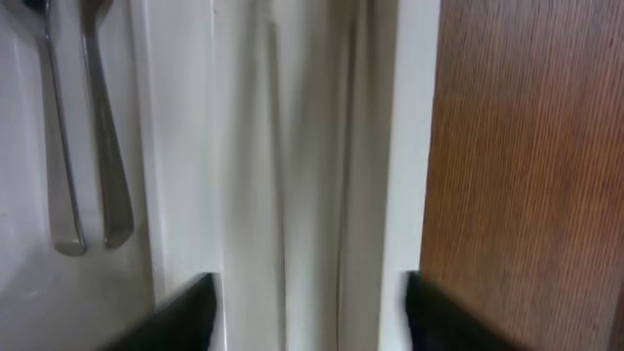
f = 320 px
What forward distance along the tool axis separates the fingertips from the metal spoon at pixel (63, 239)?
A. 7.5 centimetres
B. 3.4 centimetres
A.

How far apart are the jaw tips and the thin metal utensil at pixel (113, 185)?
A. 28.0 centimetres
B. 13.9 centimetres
B.

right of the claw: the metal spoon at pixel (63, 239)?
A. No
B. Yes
A.

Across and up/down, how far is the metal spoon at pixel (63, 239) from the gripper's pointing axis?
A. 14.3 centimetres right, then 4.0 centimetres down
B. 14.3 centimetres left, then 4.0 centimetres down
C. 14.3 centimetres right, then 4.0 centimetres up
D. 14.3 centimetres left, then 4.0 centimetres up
B.

